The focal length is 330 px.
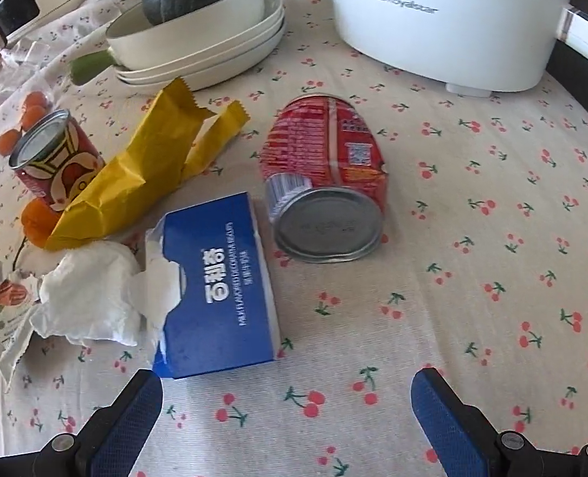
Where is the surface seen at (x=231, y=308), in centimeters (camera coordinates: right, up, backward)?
(-2.6, -2.9, -13.7)

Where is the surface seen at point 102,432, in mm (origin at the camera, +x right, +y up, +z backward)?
(-50, -49, -65)

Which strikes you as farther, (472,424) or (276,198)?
(276,198)

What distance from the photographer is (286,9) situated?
13.38 inches

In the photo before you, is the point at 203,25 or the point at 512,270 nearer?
the point at 512,270

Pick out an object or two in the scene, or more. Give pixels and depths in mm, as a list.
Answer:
- cherry tablecloth [530, 253]: 157 mm

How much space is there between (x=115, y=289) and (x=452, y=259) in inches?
7.24

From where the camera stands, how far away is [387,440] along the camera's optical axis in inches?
4.72

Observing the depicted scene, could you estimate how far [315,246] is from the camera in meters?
0.161

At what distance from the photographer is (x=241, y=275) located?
0.144 m

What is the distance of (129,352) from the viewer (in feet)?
0.542

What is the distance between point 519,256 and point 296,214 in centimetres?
12.8

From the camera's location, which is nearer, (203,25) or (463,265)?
(463,265)

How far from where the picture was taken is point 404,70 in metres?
0.254

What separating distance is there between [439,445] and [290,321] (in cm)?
9.3

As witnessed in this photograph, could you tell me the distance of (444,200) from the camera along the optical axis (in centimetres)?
18.1

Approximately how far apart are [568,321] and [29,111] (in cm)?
55.7

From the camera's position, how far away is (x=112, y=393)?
0.154m
